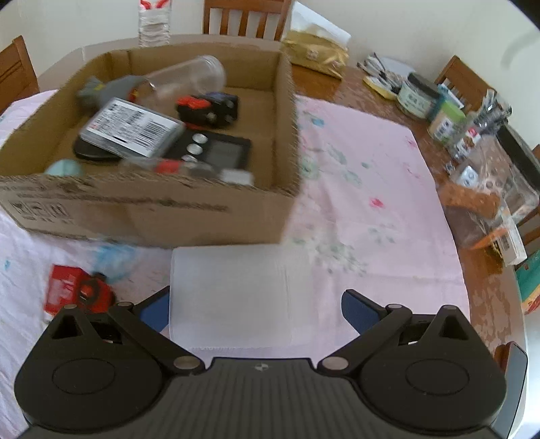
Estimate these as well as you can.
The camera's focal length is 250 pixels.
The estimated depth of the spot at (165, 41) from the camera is 0.35 metres.
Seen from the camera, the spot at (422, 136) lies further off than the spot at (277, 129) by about 0.12 metres.
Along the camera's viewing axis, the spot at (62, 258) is 0.16 metres out.
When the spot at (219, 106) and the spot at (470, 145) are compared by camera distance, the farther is the spot at (470, 145).
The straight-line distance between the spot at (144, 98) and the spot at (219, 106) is 0.08 metres.
